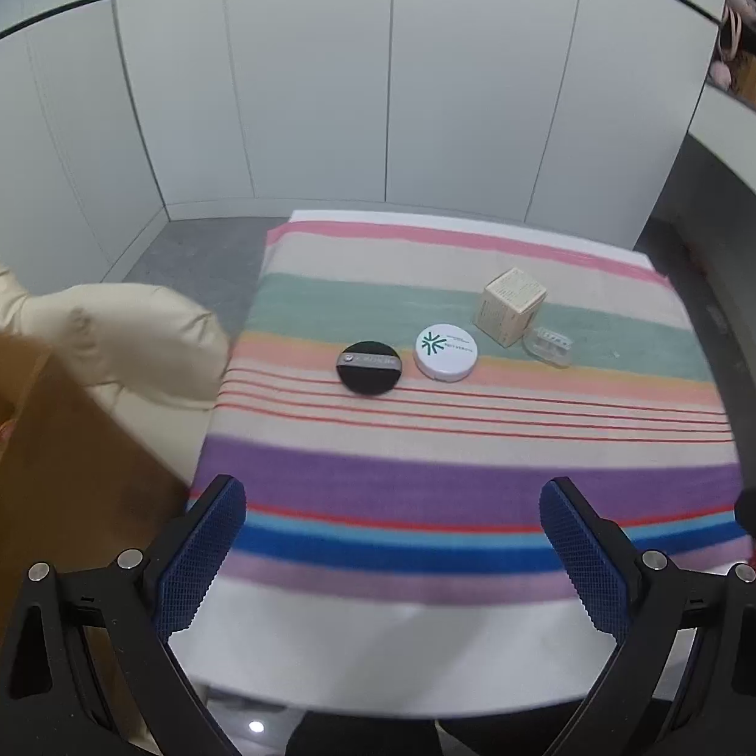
Input: If the arm must stay on the far side of the cream cushioned chair at pixel (107, 342) from the black puff at pixel (368, 376), which side of the cream cushioned chair at pixel (107, 342) should it be on, left or right?
Output: Left
Input: A cursor meant for the cream cushioned chair at pixel (107, 342) was placed on the black puff at pixel (368, 376) by mistake. Which direction, as seen in this photo, corrects it: left or right?
Output: Left
